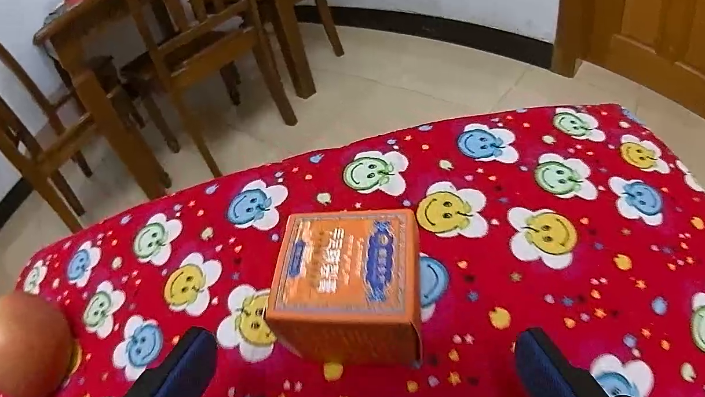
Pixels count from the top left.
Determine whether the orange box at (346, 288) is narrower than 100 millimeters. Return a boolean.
True
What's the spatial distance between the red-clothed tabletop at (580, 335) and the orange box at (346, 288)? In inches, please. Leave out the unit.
4.0
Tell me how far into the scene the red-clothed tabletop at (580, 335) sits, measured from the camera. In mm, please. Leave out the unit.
128
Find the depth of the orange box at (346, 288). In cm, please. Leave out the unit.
11.0
